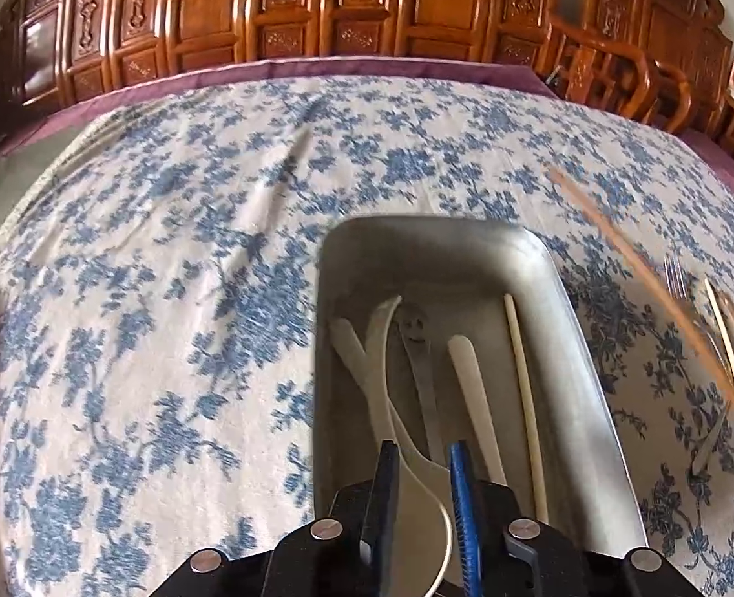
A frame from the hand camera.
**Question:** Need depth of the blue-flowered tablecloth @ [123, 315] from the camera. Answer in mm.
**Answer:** 236 mm from the camera.

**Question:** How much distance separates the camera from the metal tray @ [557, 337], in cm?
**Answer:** I'd say 18.3 cm.

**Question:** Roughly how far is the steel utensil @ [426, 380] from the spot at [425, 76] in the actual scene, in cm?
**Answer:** My estimate is 90.3 cm.

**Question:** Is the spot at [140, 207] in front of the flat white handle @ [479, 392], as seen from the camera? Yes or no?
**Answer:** no

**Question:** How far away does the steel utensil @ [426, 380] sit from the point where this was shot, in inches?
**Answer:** I'd say 8.1 in.

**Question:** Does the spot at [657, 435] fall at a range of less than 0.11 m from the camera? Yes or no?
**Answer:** no

